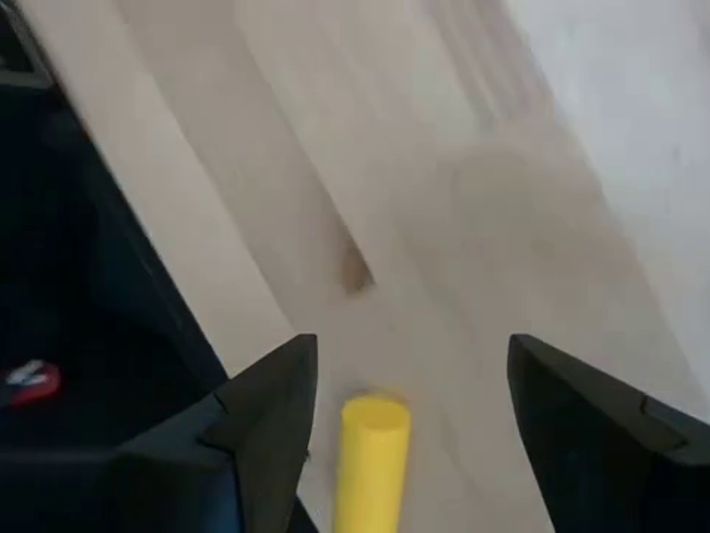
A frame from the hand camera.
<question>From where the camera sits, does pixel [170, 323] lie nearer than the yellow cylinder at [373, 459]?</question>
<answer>no</answer>
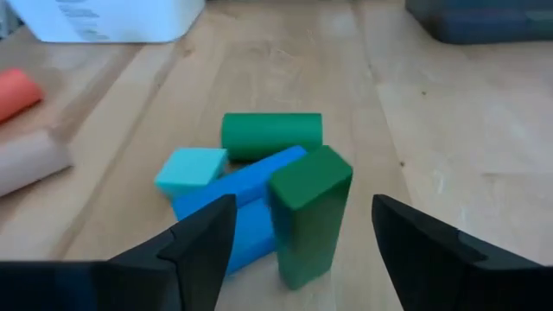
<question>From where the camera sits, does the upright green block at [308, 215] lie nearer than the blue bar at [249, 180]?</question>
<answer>yes</answer>
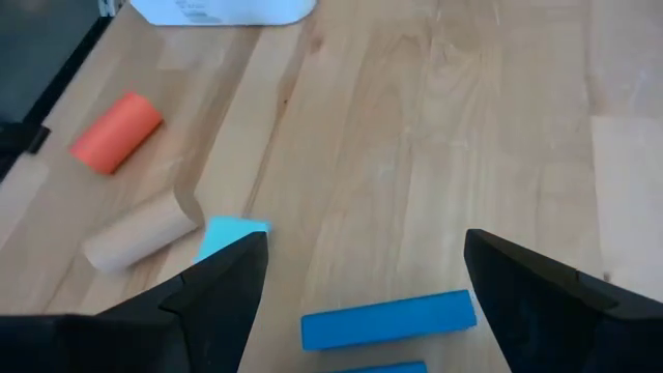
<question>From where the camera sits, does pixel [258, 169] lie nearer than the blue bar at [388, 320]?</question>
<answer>no</answer>
